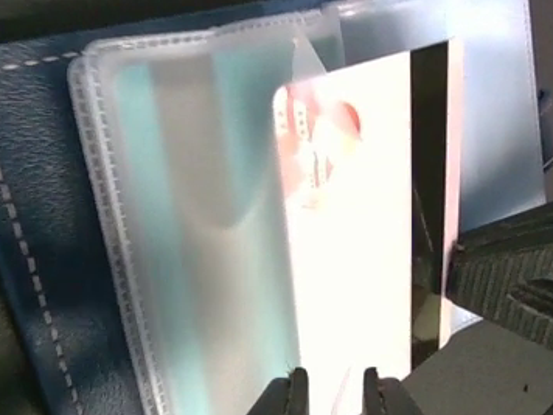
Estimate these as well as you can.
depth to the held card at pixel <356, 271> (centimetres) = 13.4
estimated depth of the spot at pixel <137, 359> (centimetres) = 10.9
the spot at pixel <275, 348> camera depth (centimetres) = 12.3
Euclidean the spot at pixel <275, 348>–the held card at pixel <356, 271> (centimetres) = 2.5
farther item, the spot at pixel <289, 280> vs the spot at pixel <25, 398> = spot at pixel <289, 280>
